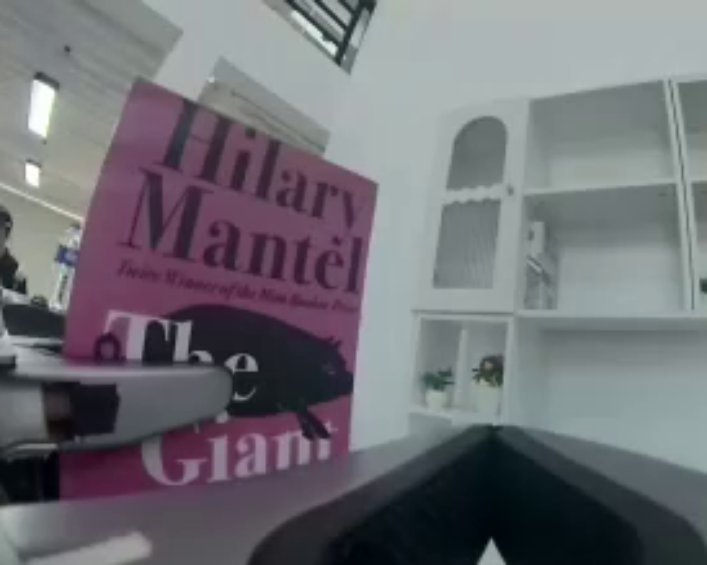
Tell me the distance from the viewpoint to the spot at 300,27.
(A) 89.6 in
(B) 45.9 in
(A)
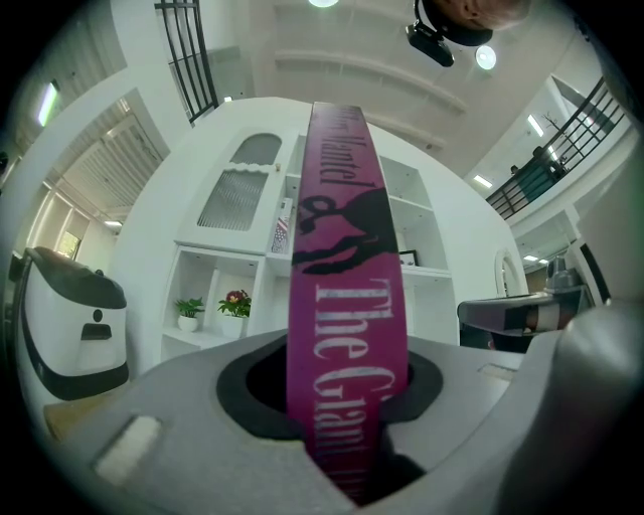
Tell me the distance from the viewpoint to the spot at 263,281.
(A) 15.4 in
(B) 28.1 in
(A)
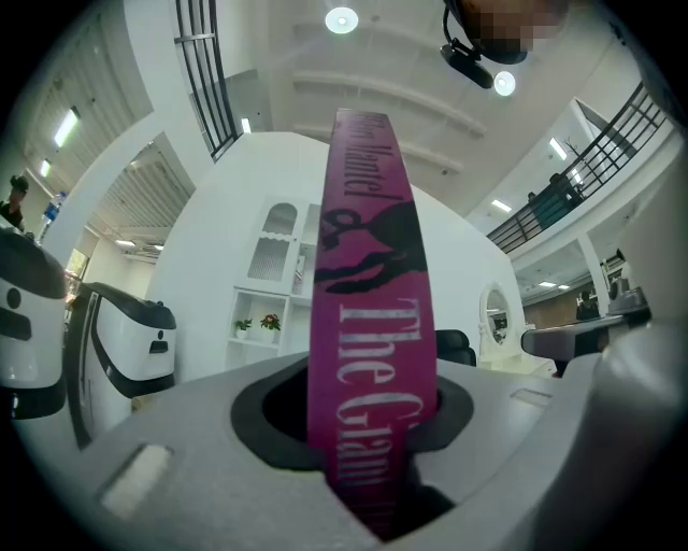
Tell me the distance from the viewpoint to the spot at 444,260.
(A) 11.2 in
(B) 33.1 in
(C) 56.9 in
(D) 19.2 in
(C)
